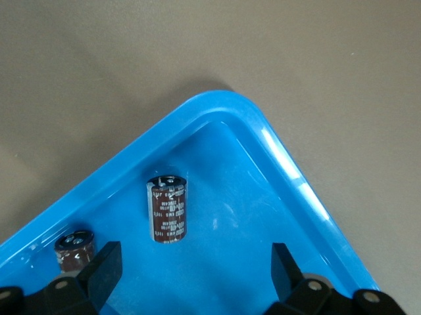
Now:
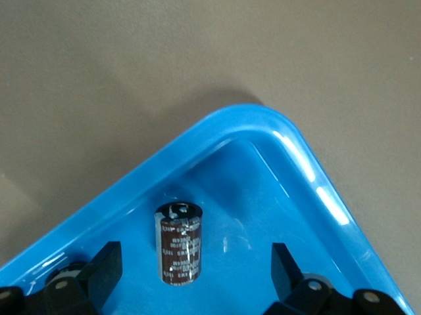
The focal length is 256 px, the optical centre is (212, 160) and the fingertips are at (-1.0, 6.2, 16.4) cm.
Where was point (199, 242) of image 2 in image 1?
[183, 206]
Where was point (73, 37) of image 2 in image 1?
[76, 37]
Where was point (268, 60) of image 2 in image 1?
[237, 55]
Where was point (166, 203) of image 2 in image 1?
[156, 176]
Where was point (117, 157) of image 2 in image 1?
[113, 138]
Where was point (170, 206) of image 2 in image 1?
[159, 177]
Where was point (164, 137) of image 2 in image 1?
[153, 120]
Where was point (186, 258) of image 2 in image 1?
[173, 219]
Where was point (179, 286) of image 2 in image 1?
[168, 244]
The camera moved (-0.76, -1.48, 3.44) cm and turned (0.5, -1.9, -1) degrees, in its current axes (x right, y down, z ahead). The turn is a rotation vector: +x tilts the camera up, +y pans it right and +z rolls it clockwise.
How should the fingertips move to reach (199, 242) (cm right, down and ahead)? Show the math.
Match in image 1: (183, 206)
Lens distortion: small
Without the rotation = (183, 206) rotated by (-0.5, 1.9, 1) degrees = (191, 208)
Parallax in y = 208 - 242 = -34 px
Pixels from centre = 208 - 160 = 48 px
Depth = (focal length * move down - pixels from centre * move ahead) / parallax = (256 * (-1.48) - 48 * 3.44) / (-34) = (-378.88 - 165.12) / (-34) = -544 / (-34) = 16.0 cm
Right of the camera = (x - centre x) * depth / focal length = (199 - 212) * 16.0 / 256 = -0.8 cm
Down from the camera = (y - centre y) * depth / focal length = (242 - 160) * 16.0 / 256 = 5.1 cm
Offset = (right, down, depth) - fingertips = (-0.8, 5.1, 16.0) - (-1.0, 6.2, 16.4) = (0.2, -1.1, -0.4) cm
Is that point where the fingertips would close? maybe
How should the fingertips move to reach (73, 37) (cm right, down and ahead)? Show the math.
Match in image 1: (76, 37)
Lens distortion: small
Without the rotation = (76, 37) rotated by (-0.5, 1.9, 1) degrees = (89, 40)
Parallax in x = 89 - 73 = 16 px
Pixels from centre = 89 - 212 = -123 px
Depth = (focal length * move right - pixels from centre * move ahead) / parallax = (256 * (-0.76) - (-123) * 3.44) / 16 = (-194.56 - (-423.12)) / 16 = 228.56 / 16 = 14.3 cm
Right of the camera = (x - centre x) * depth / focal length = (73 - 212) * 14.3 / 256 = -7.8 cm
Down from the camera = (y - centre y) * depth / focal length = (37 - 160) * 14.3 / 256 = -6.9 cm
Offset = (right, down, depth) - fingertips = (-7.8, -6.9, 14.3) - (-1.0, 6.2, 16.4) = (-6.8, -13.1, -2.1) cm
Is that point where the fingertips would close? no
